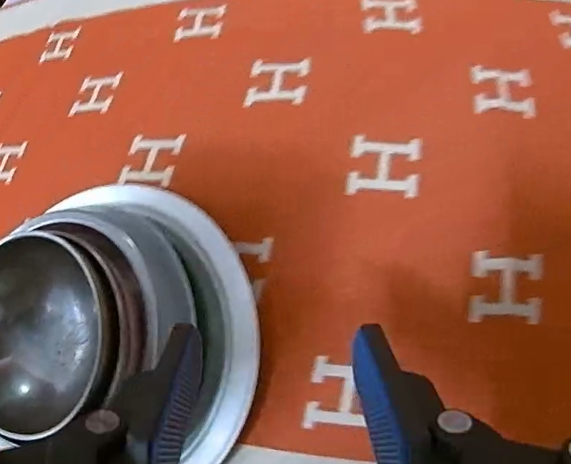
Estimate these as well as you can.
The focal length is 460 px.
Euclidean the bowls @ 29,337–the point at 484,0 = 42.6 centimetres
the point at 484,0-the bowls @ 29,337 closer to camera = The bowls @ 29,337
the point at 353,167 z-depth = 30.0 centimetres
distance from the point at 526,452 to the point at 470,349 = 18.8 centimetres
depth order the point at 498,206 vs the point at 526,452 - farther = The point at 498,206
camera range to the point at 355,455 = 23.4 centimetres
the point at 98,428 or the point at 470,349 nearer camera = The point at 98,428
